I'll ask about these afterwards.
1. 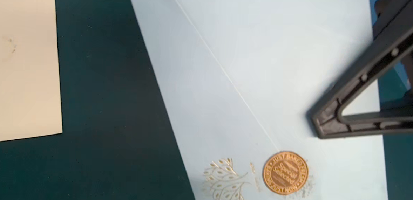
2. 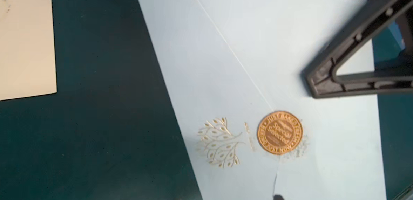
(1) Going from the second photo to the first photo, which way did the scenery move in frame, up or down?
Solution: Down.
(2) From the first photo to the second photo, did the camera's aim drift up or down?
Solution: Down.
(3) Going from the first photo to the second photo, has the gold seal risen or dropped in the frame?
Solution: Risen.
